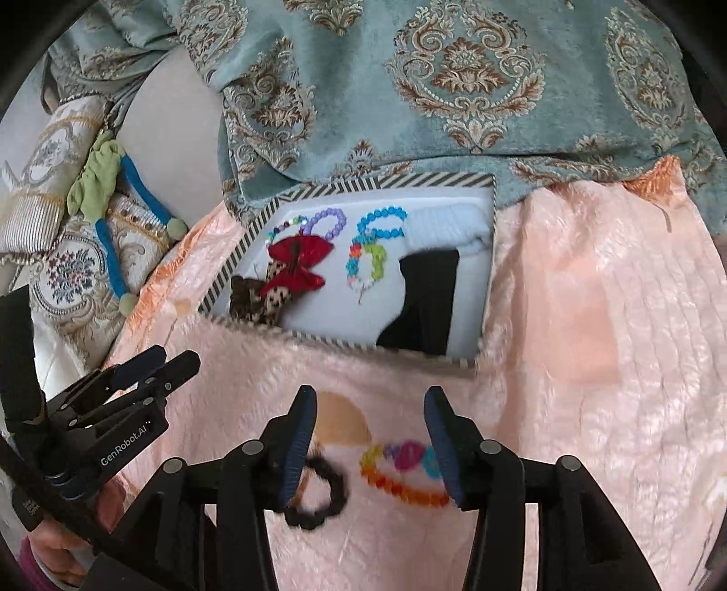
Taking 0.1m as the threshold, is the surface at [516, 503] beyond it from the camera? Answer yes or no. no
